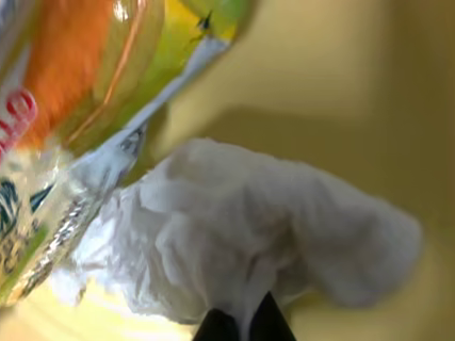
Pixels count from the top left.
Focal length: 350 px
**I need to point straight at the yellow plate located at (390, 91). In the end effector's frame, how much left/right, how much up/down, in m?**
0.037 right, 0.058 up

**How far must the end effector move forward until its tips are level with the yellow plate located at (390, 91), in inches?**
0.6

